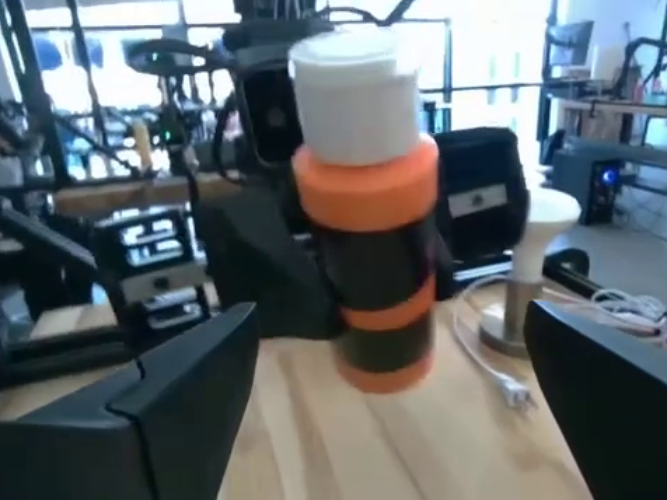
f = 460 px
[request] Please tell me the depth of the bottle at (x=366, y=209) as seen from the camera. In cm, please. Digits only.
[reply] 11
[request] Tell me whether pixel (x=650, y=86) is closer to the camera than pixel (x=517, y=98). Yes or no?
[reply] Yes
[request] Could you tell me how far apart the bottle at (x=366, y=209) and pixel (x=517, y=98) really are, in cm? Digits only.
[reply] 495
[request] State how much farther from the camera pixel (x=109, y=32) is than pixel (x=266, y=373). In cm, please. Digits only.
[reply] 357
